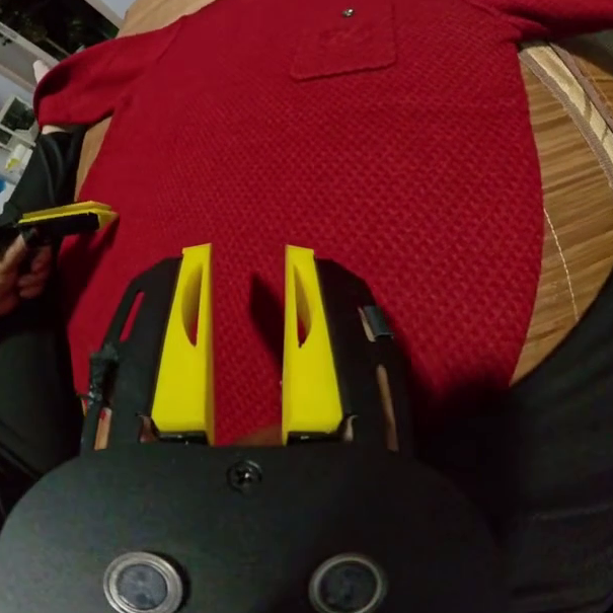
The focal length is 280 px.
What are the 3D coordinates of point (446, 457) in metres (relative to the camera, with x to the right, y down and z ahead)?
(0.099, 0.104, 0.172)

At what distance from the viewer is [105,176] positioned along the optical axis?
0.351 m

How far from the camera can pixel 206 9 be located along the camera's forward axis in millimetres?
335

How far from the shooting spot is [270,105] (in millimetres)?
246

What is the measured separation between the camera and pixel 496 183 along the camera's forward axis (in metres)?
0.167

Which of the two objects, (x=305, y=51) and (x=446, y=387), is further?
(x=305, y=51)

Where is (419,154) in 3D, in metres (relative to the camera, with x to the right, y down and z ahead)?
(0.093, -0.112, 0.192)

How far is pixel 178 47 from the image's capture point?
13.38 inches

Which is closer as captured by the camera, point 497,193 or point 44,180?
point 497,193

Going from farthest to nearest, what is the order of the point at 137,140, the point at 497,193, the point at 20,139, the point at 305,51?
the point at 20,139 > the point at 137,140 > the point at 305,51 > the point at 497,193

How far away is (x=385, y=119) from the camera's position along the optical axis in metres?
0.202

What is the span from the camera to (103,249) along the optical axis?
0.320 metres

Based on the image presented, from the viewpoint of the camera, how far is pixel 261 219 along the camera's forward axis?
23.6cm

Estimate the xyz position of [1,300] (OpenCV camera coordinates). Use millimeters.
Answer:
(-396, 12, 228)

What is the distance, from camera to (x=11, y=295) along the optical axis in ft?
0.780

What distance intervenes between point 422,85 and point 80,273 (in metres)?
0.501

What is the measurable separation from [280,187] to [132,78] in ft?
1.666

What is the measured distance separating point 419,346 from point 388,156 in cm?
14.3

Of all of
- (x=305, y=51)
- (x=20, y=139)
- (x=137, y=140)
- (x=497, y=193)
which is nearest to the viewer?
(x=497, y=193)

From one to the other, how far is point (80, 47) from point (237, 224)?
12.136ft

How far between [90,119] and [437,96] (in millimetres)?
714

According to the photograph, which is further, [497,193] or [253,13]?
[253,13]

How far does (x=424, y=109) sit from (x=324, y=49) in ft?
0.480
